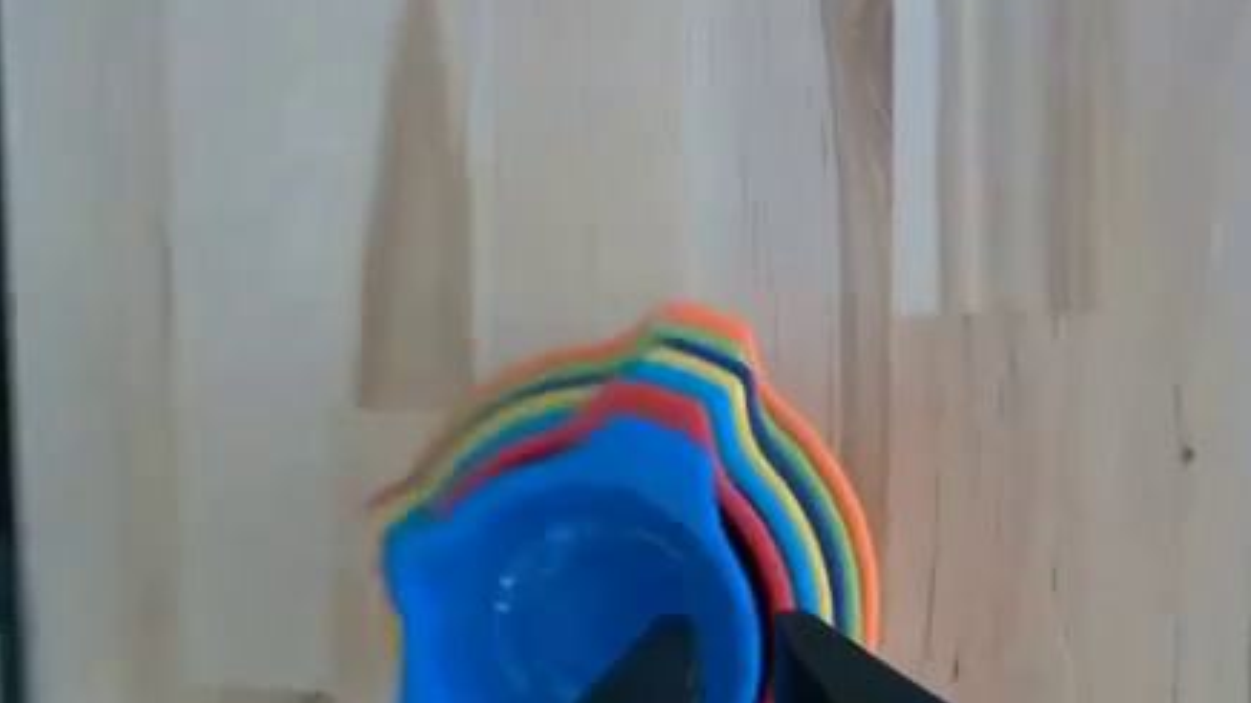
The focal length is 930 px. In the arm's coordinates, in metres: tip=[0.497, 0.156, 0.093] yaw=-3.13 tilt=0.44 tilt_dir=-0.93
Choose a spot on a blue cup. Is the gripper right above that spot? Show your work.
Blue cup: at (566, 618)
Going straight down, the gripper lands at: (824, 572)
Gap right in the image: about -0.032 m
Gap up in the image: about -0.002 m
Image right, in the arm's axes = (cos(yaw), sin(yaw)) = (cos(-3.13), sin(-3.13)) = (-1.000, -0.012)
Image up, in the arm's axes = (-sin(yaw), cos(yaw)) = (0.012, -1.000)
Move = gap right * image right + gap up * image up = -0.032 * (-1.000, -0.012) + (-0.002) * (0.012, -1.000) = (0.032, 0.002) m
Target = tip + move = (0.497, 0.156) + (0.032, 0.002) = (0.529, 0.158) m
Length of the move = sqrt(0.032^2 + 0.002^2) = 0.032 m
Lined up (within 0.02 m)? 0.032 >= 0.02, so no
